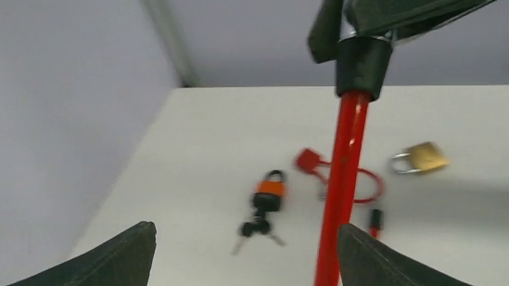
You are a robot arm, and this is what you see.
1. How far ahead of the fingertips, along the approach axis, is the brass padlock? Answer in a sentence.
It's 26.8 cm.
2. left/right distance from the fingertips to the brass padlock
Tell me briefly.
About 24.5 cm right.
